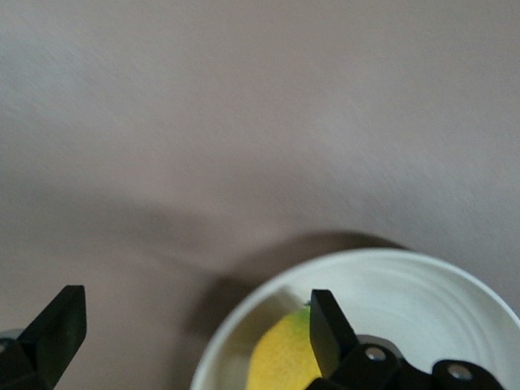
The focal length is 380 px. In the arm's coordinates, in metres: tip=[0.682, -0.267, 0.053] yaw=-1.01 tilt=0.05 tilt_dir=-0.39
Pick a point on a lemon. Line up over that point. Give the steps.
Lemon: pixel (284, 360)
Where the gripper would land: (200, 264)
Gap right in the image ≈ 0.038 m
Gap up in the image ≈ -0.030 m
Image right, in the arm's axes = (cos(yaw), sin(yaw)) = (cos(-1.01), sin(-1.01)) = (0.532, -0.847)
Image up, in the arm's axes = (-sin(yaw), cos(yaw)) = (0.847, 0.532)
Move = gap right * image right + gap up * image up = 0.038 * (0.532, -0.847) + (-0.030) * (0.847, 0.532) = (-0.005, -0.048) m
New position = tip + move = (0.682, -0.267) + (-0.005, -0.048) = (0.677, -0.315) m
Length of the move = sqrt((-0.005)^2 + (-0.048)^2) = 0.048 m
Lined up before the move (within 0.02 m)? 0.048 >= 0.02, so no
